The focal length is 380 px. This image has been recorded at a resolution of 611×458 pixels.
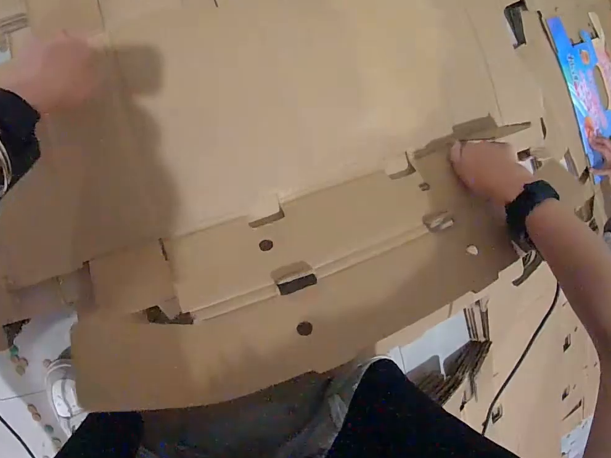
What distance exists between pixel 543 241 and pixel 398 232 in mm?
155

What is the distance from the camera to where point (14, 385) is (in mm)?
400

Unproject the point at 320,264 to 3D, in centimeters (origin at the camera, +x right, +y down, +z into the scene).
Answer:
(1.5, 3.4, 36.6)

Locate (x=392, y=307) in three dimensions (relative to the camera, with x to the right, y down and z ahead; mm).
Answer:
(81, 72, 337)

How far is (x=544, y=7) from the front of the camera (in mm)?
643

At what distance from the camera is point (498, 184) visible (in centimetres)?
40.4

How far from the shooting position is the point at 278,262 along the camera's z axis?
1.207ft

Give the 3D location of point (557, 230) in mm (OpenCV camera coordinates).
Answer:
(241, 8, 302)

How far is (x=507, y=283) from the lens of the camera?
575 millimetres

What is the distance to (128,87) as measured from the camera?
348 millimetres

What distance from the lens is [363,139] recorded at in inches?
17.46

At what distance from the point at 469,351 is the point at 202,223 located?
54.6cm

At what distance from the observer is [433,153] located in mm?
461

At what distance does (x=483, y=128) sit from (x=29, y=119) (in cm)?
57.8

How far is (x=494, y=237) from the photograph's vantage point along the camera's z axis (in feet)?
1.254
